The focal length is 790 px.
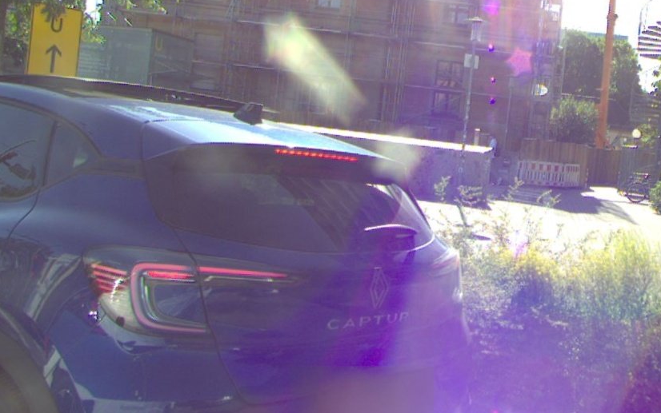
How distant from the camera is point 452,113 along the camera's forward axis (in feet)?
120

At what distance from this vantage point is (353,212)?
2.81 m

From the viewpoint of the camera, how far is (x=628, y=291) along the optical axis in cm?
478

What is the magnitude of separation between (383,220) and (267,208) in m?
0.49

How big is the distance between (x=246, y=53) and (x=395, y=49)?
7538 mm

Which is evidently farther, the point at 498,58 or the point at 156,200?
the point at 498,58

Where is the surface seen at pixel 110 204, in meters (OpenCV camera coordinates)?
(-0.64, -0.01, 2.54)

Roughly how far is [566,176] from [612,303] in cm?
2995

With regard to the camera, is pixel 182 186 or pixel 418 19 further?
pixel 418 19

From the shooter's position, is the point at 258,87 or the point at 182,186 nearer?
the point at 182,186

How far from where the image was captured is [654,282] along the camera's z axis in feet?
15.2

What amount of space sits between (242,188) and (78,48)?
8.74 m

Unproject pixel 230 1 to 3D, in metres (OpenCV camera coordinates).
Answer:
(-4.77, -9.86, 40.52)

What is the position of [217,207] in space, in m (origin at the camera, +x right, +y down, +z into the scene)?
(-0.33, 0.00, 2.48)

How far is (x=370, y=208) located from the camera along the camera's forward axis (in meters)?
2.89

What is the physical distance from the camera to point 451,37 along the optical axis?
123 ft

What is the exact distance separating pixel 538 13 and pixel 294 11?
38.7 feet

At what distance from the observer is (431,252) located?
2961 mm

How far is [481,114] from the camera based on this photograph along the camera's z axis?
122ft

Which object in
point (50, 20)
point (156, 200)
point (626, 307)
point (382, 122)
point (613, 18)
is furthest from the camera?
point (613, 18)

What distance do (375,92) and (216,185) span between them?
35.8 meters

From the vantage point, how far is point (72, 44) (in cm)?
1058

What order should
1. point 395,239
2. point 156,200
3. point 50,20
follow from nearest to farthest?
point 156,200, point 395,239, point 50,20
